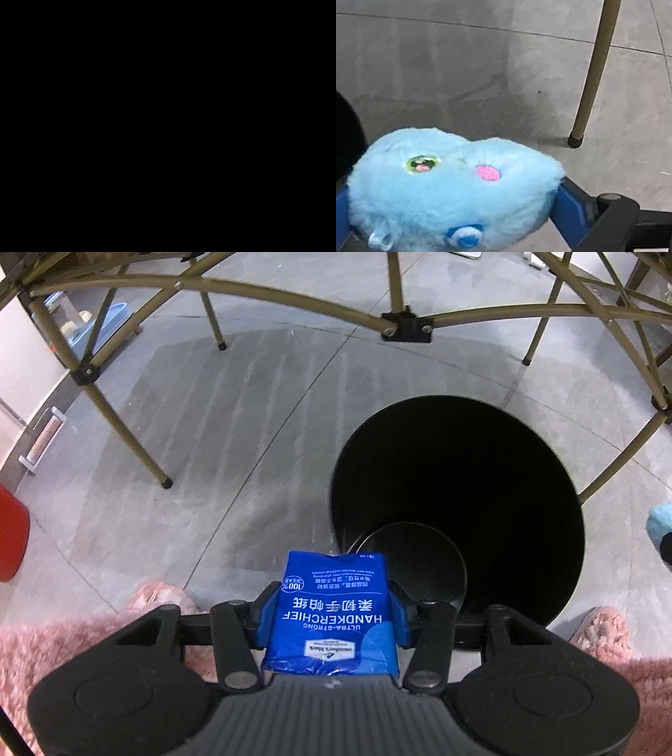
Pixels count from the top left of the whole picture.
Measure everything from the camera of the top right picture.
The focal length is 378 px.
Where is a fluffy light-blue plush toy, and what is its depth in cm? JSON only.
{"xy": [450, 200], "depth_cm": 10.7}
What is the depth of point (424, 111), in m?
0.623
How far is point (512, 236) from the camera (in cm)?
11.2
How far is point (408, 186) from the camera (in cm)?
11.0
